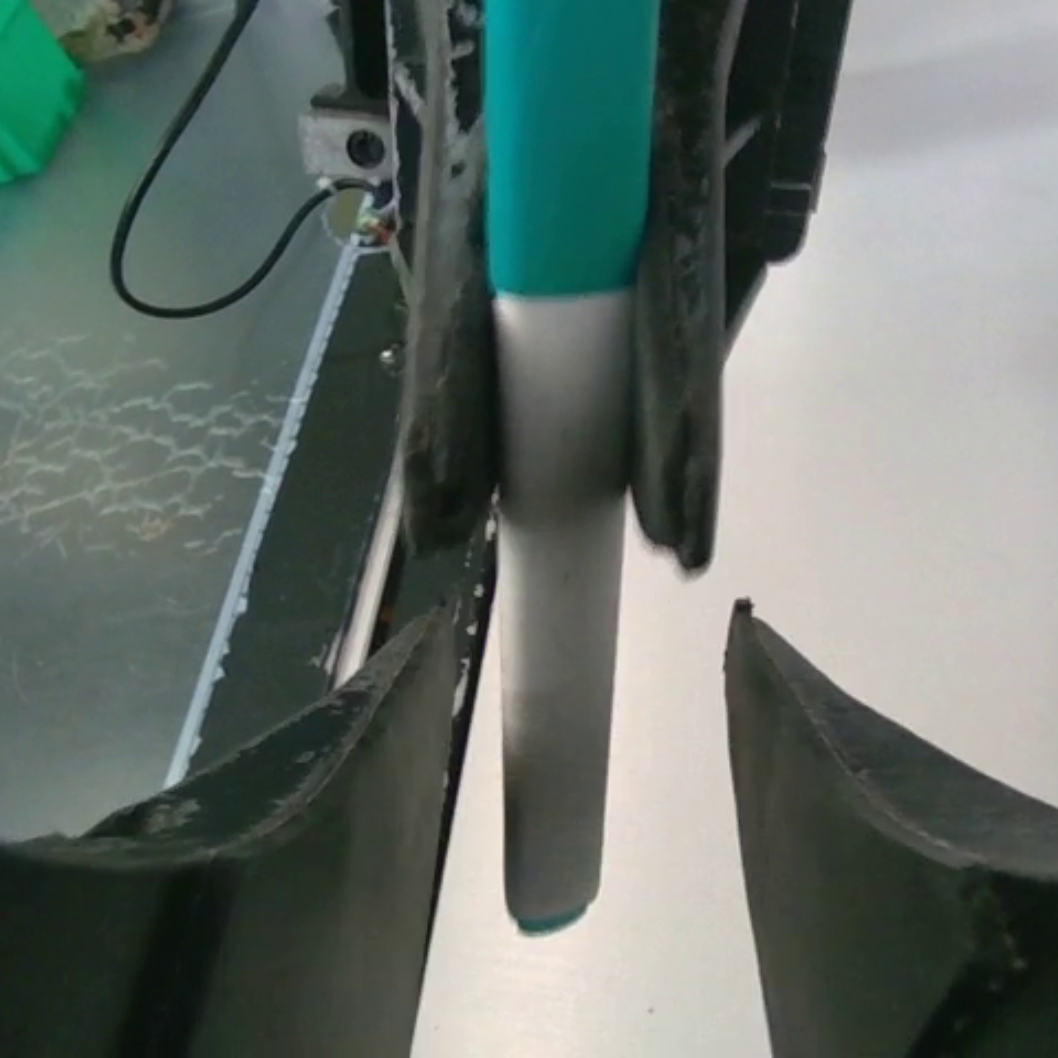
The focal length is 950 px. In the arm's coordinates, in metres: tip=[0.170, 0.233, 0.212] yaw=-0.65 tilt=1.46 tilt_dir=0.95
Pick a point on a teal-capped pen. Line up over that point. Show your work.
Teal-capped pen: pixel (569, 49)
Where the gripper would land: (756, 894)
Offset right in the picture ≈ 0.025 m (as if seen from straight overhead; perspective puts the point's pixel left of the landing spot)
Offset up in the picture ≈ -0.001 m
Picture right, in the arm's axes = (cos(yaw), sin(yaw)) = (cos(-0.65), sin(-0.65)) = (0.796, -0.605)
Picture up, in the arm's axes = (-sin(yaw), cos(yaw)) = (0.605, 0.796)
Move = offset right · picture right + offset up · picture up = 0.025 · (0.796, -0.605) + (-0.001) · (0.605, 0.796) = (0.019, -0.016) m
New position = tip + move = (0.170, 0.233) + (0.019, -0.016) = (0.189, 0.217) m
Length of the move = √(0.019² + (-0.016)²) = 0.025 m
Lined up to begin with (within 0.02 m)? 0.025 ≥ 0.02, so no
